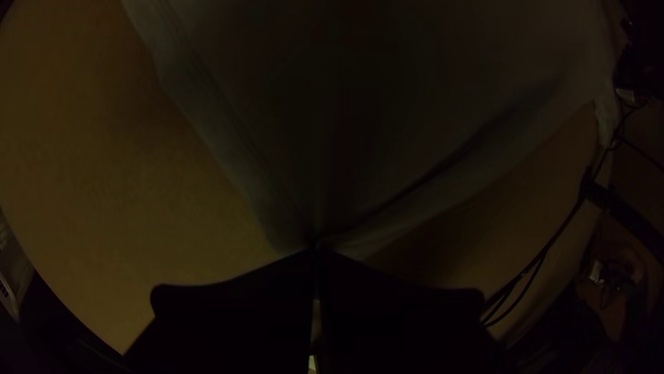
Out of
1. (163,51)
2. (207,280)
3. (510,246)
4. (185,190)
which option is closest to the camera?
(163,51)

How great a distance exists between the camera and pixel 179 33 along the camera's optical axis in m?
0.072

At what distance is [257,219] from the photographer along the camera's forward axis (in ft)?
0.343

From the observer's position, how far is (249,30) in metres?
0.078

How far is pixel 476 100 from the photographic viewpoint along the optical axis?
0.092 m

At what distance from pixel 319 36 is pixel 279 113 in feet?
0.111

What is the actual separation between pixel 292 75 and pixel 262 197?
5.0cm

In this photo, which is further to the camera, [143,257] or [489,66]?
[143,257]

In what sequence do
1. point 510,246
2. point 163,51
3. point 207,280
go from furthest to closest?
point 510,246
point 207,280
point 163,51

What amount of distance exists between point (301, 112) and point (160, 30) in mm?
76

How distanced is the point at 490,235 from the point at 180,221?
0.202m

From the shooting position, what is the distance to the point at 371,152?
0.096 metres

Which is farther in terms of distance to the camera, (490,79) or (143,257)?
(143,257)

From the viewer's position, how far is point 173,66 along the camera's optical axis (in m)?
0.078

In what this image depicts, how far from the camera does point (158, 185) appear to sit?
0.096 meters

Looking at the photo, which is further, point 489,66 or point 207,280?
point 207,280

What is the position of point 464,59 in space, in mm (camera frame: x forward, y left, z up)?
(84, -69, 61)

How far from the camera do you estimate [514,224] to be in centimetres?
14.5

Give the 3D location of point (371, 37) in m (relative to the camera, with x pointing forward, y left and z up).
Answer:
(0.079, -0.022, 0.061)

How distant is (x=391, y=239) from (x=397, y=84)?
0.242 ft

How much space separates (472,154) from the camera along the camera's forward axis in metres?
0.103

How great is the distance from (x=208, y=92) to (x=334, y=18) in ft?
0.196

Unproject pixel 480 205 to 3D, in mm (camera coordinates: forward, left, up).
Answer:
(129, -106, -10)
